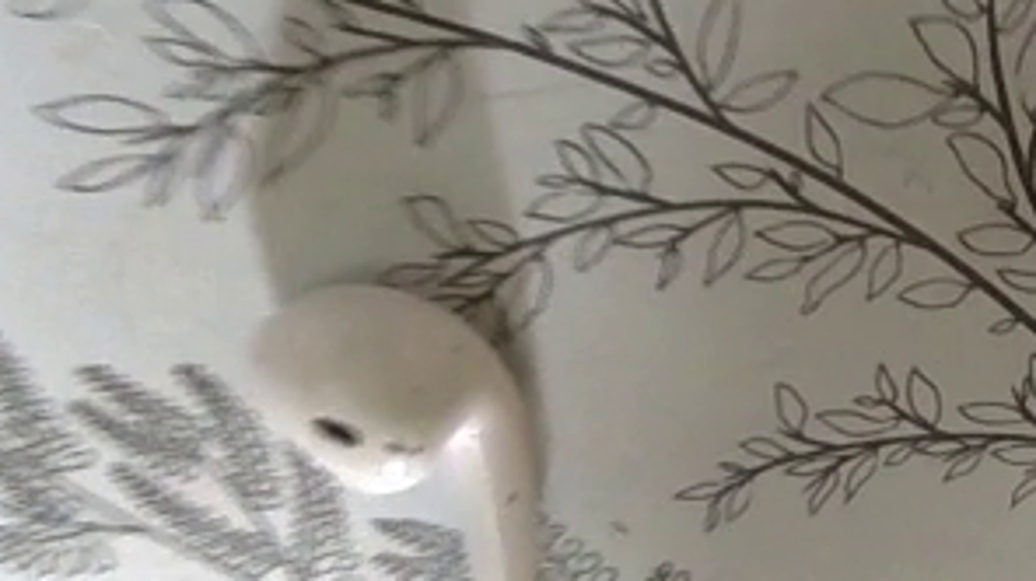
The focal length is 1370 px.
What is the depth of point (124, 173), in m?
0.099
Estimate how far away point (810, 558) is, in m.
0.121
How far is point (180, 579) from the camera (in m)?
0.115
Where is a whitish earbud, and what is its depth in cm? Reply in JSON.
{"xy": [376, 379], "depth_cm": 10.4}
